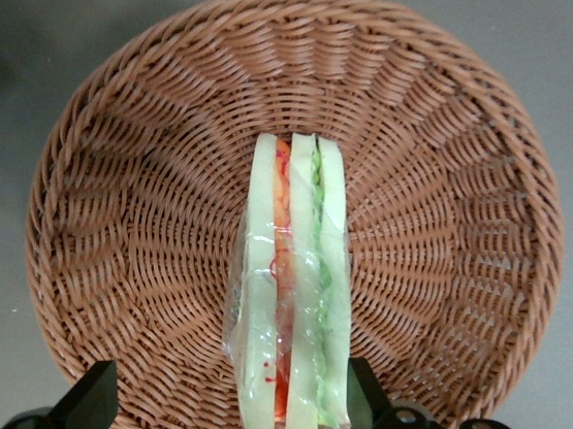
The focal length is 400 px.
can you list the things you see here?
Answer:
a sandwich in clear wrap, a round brown basket, a grey surface and two black gripper fingers.
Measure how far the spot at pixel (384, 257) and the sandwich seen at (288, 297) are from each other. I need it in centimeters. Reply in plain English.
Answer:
About 10.3 cm apart.
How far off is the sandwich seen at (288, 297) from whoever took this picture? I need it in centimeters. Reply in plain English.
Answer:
The camera is 17.8 cm from the sandwich seen at (288, 297).
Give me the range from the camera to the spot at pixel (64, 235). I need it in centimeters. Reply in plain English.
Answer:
Maybe 22.6 cm.
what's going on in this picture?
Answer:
a wrapped sandwich with red and green fillings sits in a round woven basket on a grey surface, with black gripper fingers at the bottom edge.
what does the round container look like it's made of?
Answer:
it looks like woven wicker.
